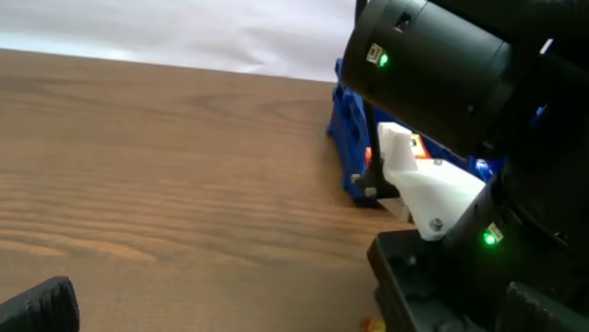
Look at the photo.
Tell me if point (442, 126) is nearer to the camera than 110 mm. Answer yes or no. No.
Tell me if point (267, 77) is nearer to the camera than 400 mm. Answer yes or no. No.
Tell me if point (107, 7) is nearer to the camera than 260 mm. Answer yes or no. No.
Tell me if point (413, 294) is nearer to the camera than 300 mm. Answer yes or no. Yes.
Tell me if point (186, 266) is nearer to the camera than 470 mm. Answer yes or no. Yes.
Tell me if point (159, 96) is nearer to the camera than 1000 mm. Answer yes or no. Yes.
